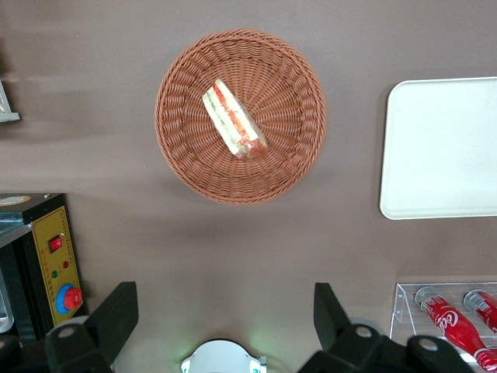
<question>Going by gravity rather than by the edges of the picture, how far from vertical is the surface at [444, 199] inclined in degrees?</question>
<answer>90</answer>
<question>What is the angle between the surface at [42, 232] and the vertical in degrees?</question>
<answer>0</answer>
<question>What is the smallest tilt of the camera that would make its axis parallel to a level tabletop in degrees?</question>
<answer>75</answer>
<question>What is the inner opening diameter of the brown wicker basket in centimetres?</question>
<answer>27</answer>
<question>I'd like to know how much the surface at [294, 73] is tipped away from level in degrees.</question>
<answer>64</answer>
